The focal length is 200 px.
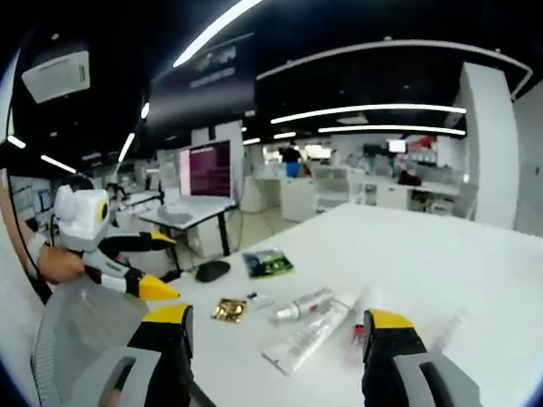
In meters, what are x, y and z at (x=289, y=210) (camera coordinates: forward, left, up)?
(3.148, -0.292, -0.119)

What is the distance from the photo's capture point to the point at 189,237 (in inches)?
82.16

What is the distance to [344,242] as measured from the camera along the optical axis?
627mm

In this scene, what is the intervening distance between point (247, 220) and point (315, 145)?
3.157m

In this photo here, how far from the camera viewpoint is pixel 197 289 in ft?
1.388

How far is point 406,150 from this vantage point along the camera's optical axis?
166.99 inches

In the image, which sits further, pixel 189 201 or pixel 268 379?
pixel 189 201

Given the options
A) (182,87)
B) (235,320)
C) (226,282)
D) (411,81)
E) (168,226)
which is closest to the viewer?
(235,320)

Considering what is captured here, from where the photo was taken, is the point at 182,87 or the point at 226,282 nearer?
the point at 226,282

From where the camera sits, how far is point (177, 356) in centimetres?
5.6

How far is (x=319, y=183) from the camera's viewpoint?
2167mm

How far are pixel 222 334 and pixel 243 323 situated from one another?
0.154ft

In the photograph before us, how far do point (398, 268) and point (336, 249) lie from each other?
0.211m

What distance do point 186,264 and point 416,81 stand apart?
15.635ft

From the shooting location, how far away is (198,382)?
0.589 ft

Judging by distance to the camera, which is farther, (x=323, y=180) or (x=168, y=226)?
(x=323, y=180)

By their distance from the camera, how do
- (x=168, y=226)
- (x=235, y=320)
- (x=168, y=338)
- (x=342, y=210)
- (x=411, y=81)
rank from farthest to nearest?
(x=411, y=81) → (x=342, y=210) → (x=168, y=226) → (x=235, y=320) → (x=168, y=338)

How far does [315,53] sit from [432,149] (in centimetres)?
395.2

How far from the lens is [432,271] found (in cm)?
37.4

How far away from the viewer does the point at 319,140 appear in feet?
17.578

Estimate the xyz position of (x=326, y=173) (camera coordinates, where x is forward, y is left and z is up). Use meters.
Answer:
(2.037, -0.579, 0.324)

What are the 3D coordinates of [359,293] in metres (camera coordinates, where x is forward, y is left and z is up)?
(0.362, -0.190, -0.190)

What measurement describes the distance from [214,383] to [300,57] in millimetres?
3439
